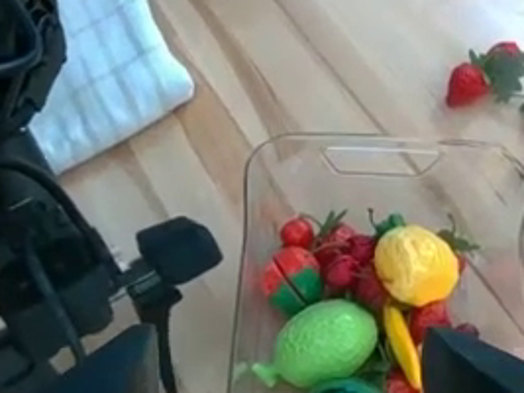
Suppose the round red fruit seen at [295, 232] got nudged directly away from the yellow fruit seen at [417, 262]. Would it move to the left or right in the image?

left

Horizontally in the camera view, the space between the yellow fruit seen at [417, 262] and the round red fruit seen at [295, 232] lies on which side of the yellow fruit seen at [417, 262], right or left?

left

